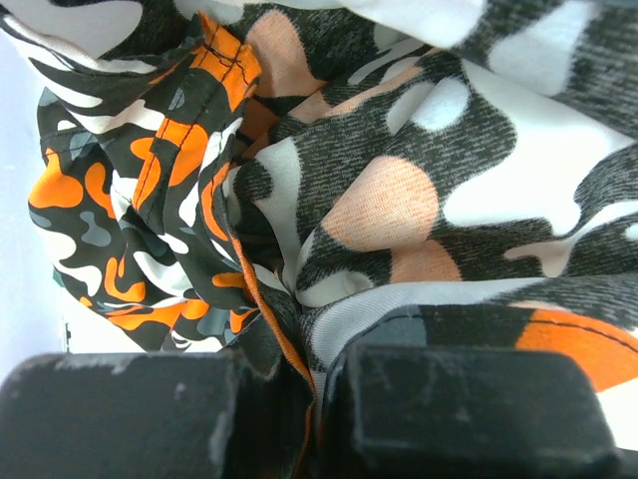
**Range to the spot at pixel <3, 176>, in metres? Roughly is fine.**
I'd estimate 0.41 metres.

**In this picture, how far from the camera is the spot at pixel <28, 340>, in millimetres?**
Depth: 440 millimetres.

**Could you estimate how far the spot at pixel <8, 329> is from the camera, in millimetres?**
It's about 435 millimetres away.

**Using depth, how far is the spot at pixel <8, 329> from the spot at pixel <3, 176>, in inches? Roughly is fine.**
My estimate is 7 inches.

